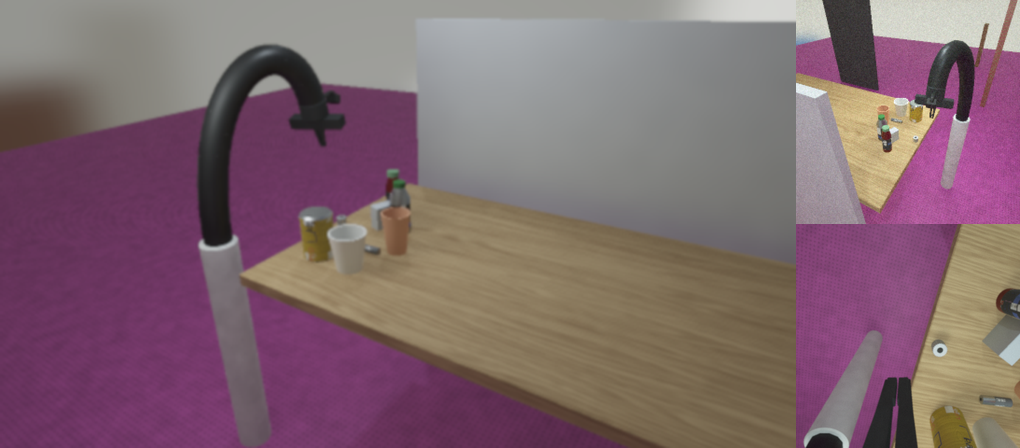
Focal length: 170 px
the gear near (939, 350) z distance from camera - 12 inches.
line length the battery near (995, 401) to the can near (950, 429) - 4 inches.
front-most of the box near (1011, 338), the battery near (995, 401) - The box.
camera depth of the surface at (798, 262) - 32 inches.
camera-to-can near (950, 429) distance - 12 inches.
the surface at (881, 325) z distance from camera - 37 inches.
